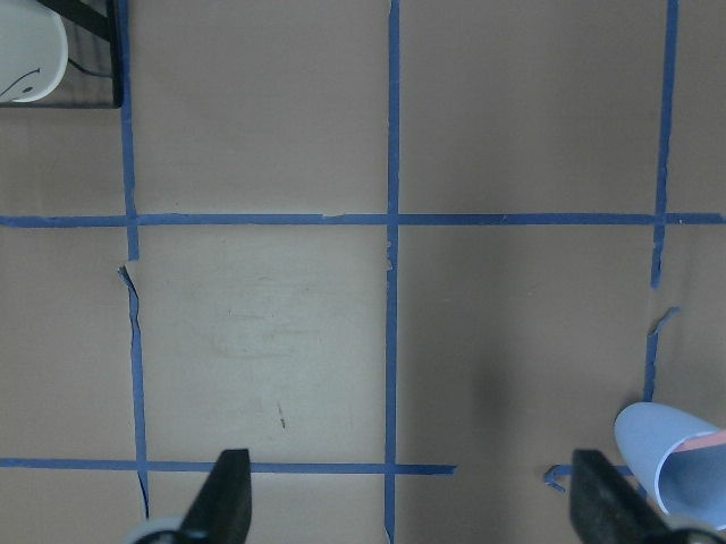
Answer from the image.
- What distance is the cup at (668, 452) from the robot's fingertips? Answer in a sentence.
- The distance from the fingertips to the cup at (668, 452) is 31.9 centimetres.
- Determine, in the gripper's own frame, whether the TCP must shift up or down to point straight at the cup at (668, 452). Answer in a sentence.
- In the tool frame, pointing straight at the cup at (668, 452) requires the gripper to move down.
